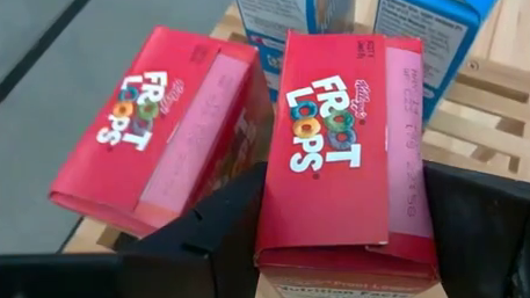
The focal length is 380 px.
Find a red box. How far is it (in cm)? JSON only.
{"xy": [176, 133], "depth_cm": 11.6}
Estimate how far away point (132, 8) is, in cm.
164.9
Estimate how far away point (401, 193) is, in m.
0.090
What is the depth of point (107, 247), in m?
0.217
